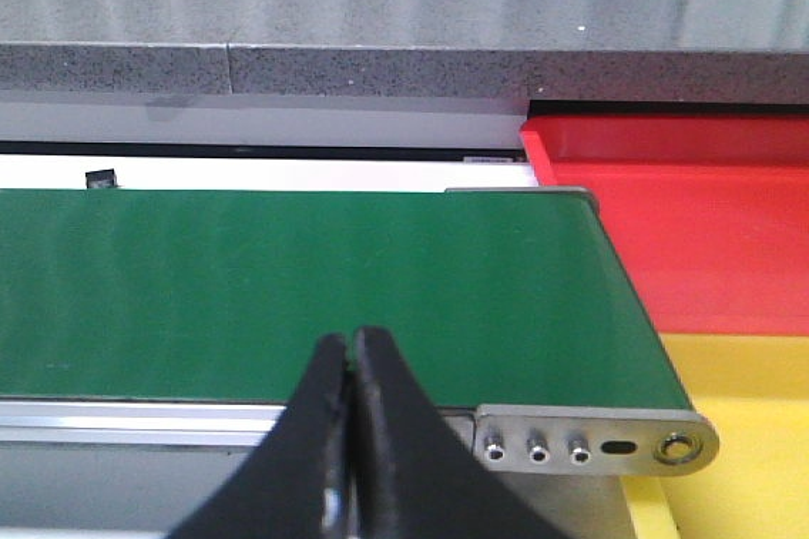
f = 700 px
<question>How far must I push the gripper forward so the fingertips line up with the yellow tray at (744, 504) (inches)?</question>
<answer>4.9 inches</answer>
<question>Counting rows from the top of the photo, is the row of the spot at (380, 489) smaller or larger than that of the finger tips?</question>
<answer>larger</answer>
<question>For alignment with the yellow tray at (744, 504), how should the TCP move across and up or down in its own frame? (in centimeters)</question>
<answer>15.4 centimeters right and 14.3 centimeters down</answer>
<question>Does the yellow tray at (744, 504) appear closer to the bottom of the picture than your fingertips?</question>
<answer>yes</answer>
